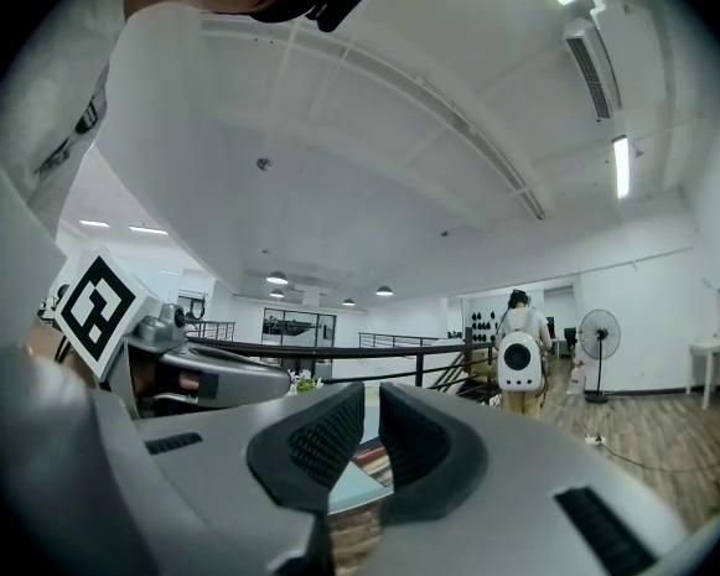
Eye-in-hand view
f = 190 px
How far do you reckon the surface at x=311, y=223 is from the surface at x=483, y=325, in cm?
roughly 610.4 cm

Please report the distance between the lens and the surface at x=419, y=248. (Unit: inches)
201.5 in from the camera.

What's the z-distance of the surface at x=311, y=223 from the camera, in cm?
The depth is 426.8 cm.

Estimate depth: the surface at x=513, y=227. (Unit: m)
It's about 3.231 m away.

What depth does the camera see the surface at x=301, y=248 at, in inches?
Roughly 213.6 in.

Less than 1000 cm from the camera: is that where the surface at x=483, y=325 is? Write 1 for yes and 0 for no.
1

